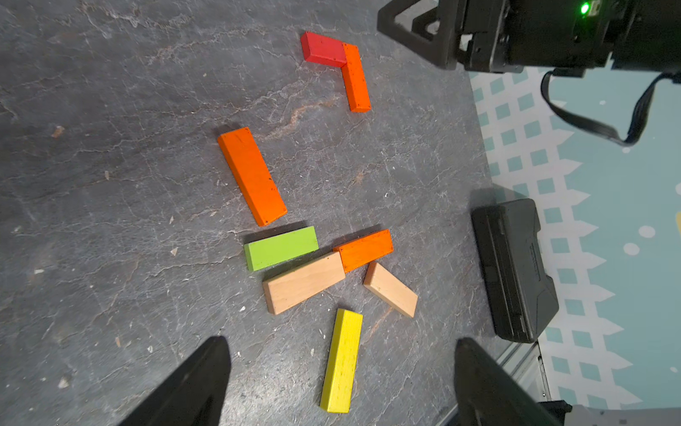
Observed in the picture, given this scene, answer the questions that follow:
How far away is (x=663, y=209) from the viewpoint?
49.2 centimetres

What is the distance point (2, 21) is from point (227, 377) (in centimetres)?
27.0

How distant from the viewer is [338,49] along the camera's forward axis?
0.367m

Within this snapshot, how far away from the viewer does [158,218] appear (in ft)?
0.746

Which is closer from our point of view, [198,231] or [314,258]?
[198,231]

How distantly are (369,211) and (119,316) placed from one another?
0.274 meters

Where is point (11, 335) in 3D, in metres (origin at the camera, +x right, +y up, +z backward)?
(-0.197, -0.068, -0.173)

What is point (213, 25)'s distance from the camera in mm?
277

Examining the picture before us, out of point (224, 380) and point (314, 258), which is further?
point (314, 258)

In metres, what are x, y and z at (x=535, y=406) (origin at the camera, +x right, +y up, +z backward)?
(0.045, -0.042, -0.069)

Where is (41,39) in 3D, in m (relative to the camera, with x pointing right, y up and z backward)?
(-0.214, 0.116, -0.194)

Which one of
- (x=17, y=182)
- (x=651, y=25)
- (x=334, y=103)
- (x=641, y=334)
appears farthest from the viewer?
(x=641, y=334)

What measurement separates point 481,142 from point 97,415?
0.722 m

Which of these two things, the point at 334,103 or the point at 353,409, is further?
the point at 334,103

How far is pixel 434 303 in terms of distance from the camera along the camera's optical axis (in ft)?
1.457

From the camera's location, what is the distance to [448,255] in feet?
1.600

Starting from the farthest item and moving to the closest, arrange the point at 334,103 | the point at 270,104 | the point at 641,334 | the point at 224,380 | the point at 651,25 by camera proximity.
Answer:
the point at 641,334 > the point at 334,103 > the point at 270,104 > the point at 651,25 > the point at 224,380

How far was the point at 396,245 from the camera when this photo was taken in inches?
16.01

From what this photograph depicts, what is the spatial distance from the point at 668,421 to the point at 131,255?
535 mm

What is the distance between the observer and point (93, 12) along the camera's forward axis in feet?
0.705

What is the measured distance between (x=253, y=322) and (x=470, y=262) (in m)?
0.414

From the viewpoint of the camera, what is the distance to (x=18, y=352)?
174mm

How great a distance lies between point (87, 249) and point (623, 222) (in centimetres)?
77.7
